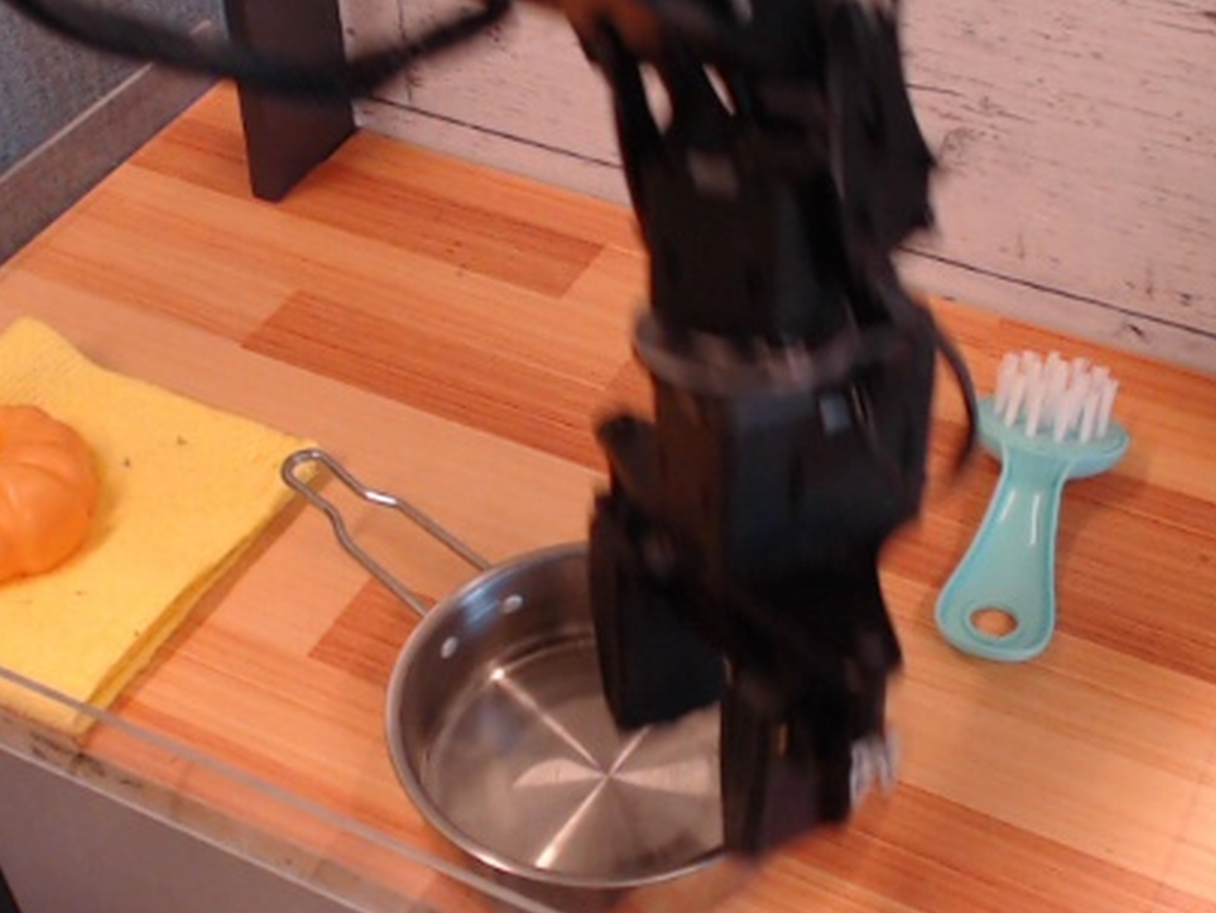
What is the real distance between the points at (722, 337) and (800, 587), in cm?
5.0
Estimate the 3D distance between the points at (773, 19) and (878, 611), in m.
0.115
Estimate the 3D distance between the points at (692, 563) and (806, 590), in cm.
2.4
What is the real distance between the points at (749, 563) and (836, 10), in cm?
10.8
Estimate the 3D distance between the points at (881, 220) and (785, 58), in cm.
5.1
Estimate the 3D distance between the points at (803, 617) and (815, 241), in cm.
6.8
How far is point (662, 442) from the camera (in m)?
0.350
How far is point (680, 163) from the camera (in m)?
0.307
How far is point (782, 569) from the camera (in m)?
0.343
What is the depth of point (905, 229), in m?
0.326
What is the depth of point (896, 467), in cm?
34.7
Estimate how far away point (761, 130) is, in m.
0.316
